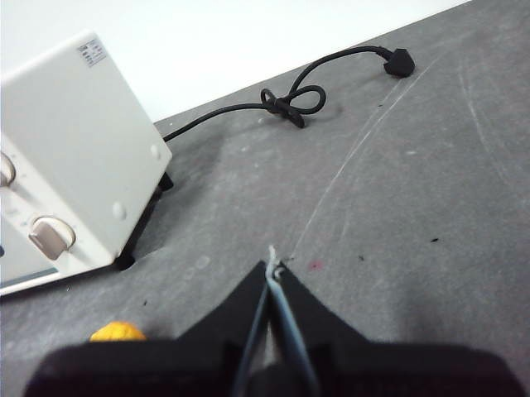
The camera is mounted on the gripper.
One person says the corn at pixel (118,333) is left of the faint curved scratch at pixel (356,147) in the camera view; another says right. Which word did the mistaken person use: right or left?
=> Right.
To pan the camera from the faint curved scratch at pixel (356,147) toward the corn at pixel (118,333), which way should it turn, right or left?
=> Left.
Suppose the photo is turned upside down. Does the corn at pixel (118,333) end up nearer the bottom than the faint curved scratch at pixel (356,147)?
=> No.
